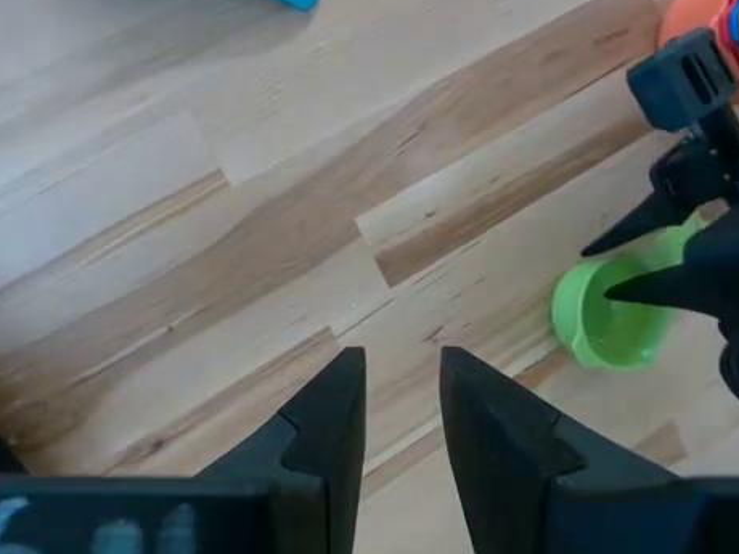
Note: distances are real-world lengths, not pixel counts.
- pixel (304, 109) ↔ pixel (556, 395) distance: 23.1 cm.
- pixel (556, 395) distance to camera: 33.1 cm.
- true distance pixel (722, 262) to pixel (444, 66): 16.9 cm.
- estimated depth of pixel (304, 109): 27.1 cm.
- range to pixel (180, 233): 26.1 cm.
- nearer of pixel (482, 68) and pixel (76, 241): Pixel (76, 241).
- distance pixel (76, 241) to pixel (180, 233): 4.9 cm.
